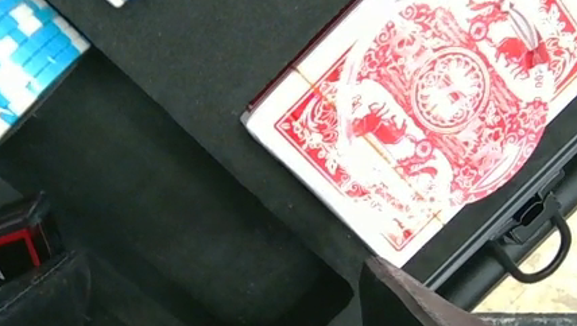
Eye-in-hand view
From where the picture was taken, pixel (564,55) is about 17 cm away.
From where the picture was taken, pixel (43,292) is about 11 cm away.
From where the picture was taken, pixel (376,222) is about 17 cm away.
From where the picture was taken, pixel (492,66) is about 16 cm away.
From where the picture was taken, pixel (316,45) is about 15 cm away.
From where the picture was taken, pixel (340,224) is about 17 cm away.
